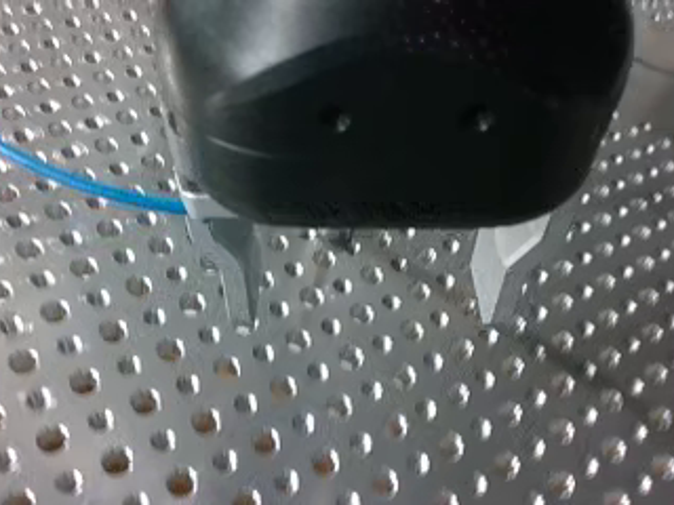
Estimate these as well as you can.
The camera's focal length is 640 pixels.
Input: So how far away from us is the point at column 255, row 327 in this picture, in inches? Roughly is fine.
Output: 9 in
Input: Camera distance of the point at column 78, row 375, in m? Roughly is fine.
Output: 0.20 m
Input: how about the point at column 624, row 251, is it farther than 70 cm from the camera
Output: No
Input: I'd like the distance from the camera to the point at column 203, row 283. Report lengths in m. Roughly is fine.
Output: 0.23 m
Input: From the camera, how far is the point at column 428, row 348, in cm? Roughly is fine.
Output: 24 cm
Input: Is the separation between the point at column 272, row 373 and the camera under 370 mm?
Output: Yes
